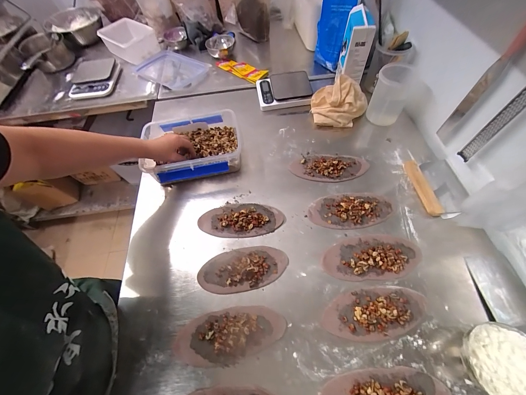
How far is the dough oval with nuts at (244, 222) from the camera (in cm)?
54.9
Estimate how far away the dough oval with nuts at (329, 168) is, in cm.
61.1
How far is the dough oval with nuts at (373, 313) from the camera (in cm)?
43.0
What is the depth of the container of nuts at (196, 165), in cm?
62.3
